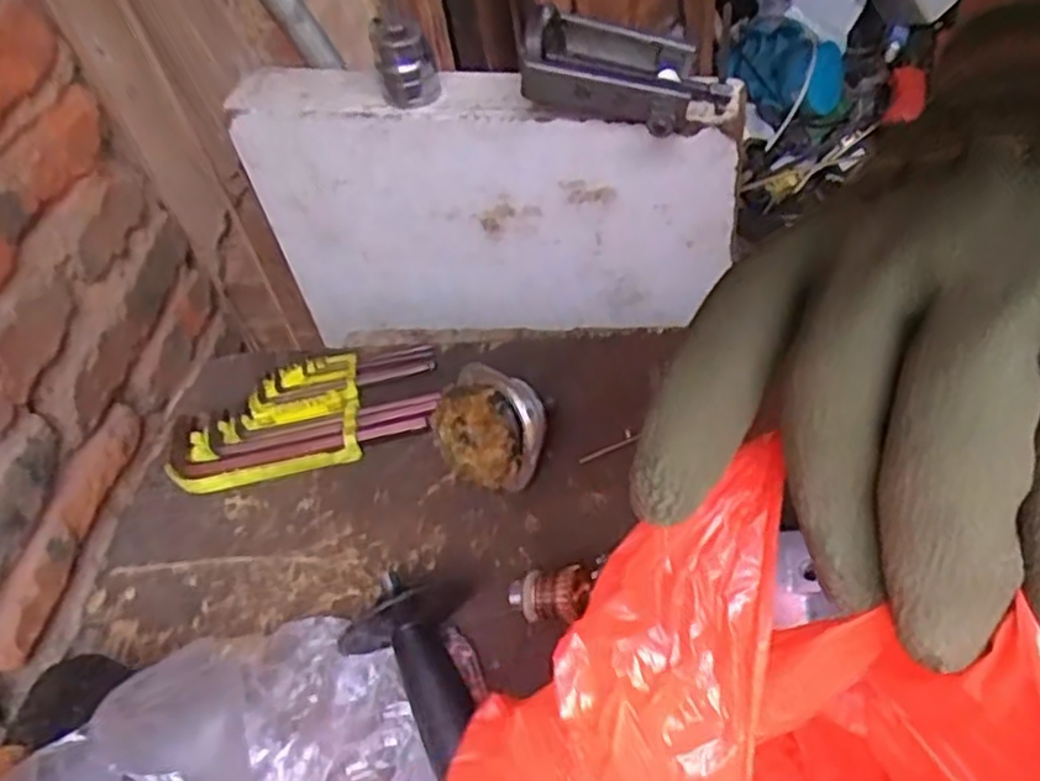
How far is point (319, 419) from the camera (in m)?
0.523
